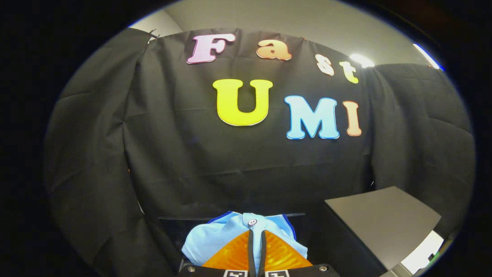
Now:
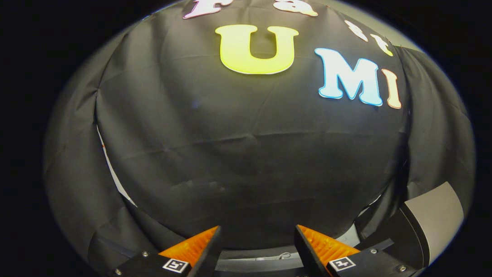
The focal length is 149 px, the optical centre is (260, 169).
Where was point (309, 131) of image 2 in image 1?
[280, 165]
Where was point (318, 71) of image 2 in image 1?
[286, 118]
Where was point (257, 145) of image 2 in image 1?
[243, 177]
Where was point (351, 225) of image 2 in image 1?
hidden
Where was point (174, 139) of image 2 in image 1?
[186, 171]
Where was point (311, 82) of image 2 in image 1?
[281, 128]
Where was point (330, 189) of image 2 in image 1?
[303, 207]
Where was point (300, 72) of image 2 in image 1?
[273, 120]
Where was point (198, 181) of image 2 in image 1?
[202, 203]
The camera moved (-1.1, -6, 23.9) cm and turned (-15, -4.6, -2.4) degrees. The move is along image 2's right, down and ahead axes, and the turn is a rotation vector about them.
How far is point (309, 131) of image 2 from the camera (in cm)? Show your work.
Same point in image 1: (280, 165)
Lens distortion: too large to triangulate
Estimated depth ≈ 54.0 cm
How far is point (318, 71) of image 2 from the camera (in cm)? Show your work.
Same point in image 1: (286, 118)
Lens distortion: too large to triangulate
Estimated depth ≈ 42.2 cm
